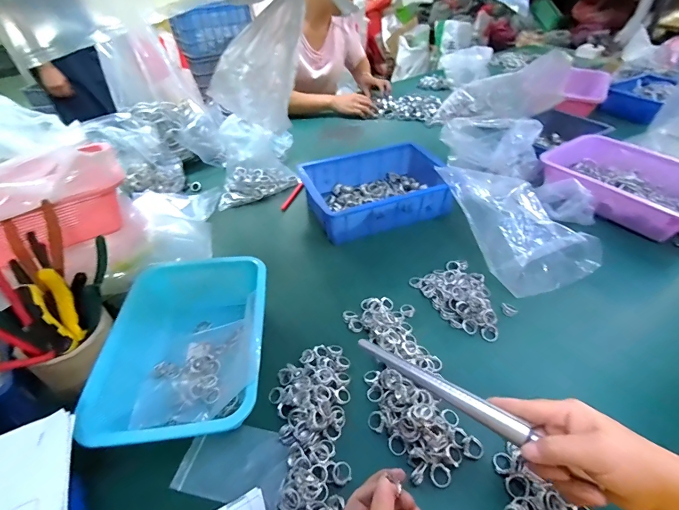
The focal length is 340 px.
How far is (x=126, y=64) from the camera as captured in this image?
31.02 inches

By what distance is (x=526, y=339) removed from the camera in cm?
50.9

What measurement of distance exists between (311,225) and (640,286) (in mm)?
592

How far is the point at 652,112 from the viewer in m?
0.920

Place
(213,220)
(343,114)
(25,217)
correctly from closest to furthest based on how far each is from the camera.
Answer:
1. (25,217)
2. (213,220)
3. (343,114)

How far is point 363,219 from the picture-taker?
2.135 feet

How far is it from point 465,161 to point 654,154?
36.7 centimetres

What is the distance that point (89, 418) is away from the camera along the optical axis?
0.375 meters

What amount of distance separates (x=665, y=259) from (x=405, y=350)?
19.98 inches

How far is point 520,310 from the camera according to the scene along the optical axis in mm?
535

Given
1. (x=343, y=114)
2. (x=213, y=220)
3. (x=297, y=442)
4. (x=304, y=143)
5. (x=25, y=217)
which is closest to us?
(x=297, y=442)

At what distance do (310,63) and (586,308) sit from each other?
1.100 m

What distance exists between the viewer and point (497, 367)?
19.33 inches

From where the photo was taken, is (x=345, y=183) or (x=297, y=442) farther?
(x=345, y=183)

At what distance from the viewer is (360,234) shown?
26.40 inches

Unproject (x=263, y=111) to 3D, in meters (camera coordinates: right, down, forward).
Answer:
(-0.069, -0.131, 0.311)

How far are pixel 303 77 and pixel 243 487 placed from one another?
3.878 ft

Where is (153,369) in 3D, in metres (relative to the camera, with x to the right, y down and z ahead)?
(-0.253, 0.156, 0.464)

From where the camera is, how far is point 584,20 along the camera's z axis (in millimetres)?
2074

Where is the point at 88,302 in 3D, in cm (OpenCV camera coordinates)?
(-30.8, 5.9, 41.9)

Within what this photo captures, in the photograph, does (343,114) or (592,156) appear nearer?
(592,156)

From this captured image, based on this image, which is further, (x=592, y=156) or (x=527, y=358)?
(x=592, y=156)

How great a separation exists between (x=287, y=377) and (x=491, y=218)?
432 mm
